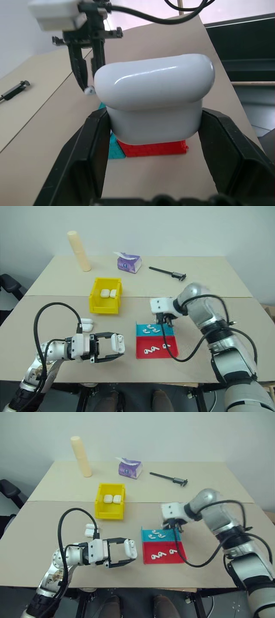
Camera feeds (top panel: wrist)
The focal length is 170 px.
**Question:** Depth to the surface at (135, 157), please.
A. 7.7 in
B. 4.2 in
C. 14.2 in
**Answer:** A

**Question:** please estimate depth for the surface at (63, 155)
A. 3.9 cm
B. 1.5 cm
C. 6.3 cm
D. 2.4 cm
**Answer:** C

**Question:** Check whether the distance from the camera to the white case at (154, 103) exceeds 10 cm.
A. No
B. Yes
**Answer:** A

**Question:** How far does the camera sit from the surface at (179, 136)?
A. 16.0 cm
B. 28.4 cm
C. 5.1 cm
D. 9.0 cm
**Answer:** D

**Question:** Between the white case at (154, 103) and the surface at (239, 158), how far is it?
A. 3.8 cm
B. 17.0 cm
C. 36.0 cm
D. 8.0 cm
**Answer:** A

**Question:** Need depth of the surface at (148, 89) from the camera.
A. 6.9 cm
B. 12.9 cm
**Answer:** A

